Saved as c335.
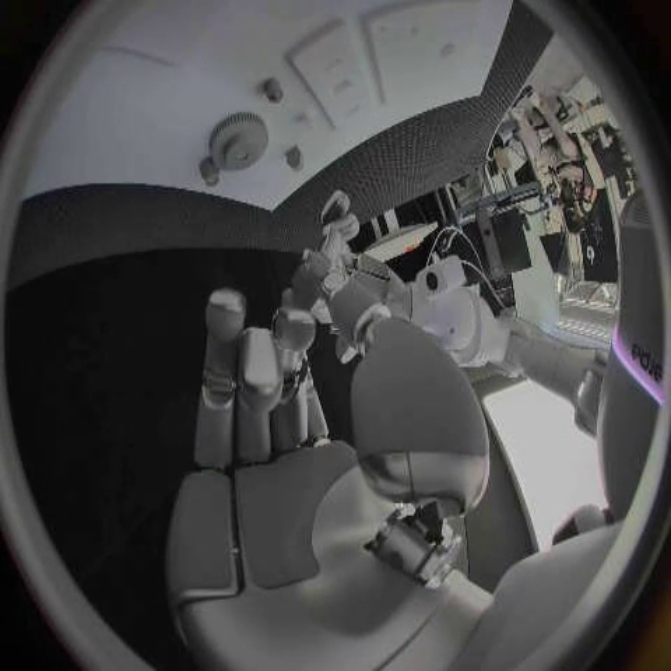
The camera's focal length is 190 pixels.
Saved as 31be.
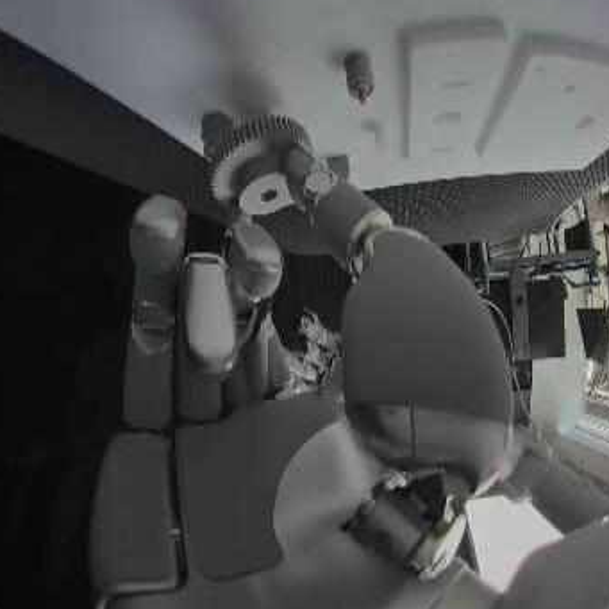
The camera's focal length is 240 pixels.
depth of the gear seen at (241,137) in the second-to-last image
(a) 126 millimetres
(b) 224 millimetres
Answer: a
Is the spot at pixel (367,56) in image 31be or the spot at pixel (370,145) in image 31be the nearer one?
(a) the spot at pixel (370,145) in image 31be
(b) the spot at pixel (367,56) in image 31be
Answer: b
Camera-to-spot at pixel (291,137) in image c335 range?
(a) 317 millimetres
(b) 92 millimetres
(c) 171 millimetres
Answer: c
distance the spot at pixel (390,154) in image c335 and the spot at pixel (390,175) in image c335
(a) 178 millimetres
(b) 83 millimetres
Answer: b
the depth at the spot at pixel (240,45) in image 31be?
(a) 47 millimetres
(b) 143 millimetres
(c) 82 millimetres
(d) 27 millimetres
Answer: c
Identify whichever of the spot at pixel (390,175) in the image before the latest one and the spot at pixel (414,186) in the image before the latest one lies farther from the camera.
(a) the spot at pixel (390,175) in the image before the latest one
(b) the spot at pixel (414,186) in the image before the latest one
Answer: b
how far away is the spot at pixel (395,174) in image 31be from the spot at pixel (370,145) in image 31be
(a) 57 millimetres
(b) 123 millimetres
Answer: a
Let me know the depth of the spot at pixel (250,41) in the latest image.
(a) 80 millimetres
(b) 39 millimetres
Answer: a
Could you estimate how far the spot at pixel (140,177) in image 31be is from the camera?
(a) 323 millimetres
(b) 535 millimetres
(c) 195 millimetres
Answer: c
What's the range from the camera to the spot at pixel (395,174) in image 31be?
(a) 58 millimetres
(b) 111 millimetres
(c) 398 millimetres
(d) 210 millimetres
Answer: d
